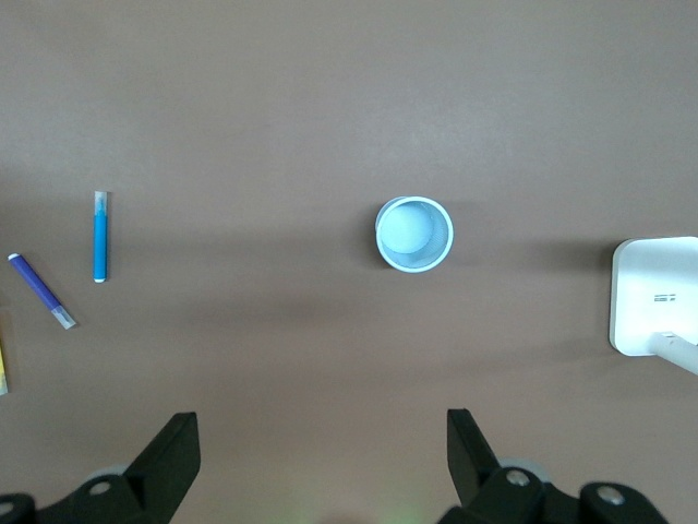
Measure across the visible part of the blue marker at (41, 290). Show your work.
Actual size ≈ 13.1 cm
Edge pixels: (12, 255), (71, 326)
Size in the image = √((71 − 12)² + (326 − 255)²) = 92 px
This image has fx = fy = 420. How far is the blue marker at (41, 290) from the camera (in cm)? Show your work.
Distance from the camera = focal length × actual size ÷ size in the image = 420 × 13.1 ÷ 92 = 59.8 cm
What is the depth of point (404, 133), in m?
0.565
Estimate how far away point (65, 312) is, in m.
0.628
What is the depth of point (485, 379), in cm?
62.9
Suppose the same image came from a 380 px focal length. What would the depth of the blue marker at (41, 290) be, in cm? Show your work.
Distance from the camera = focal length × actual size ÷ size in the image = 380 × 13.1 ÷ 92 = 54.1 cm
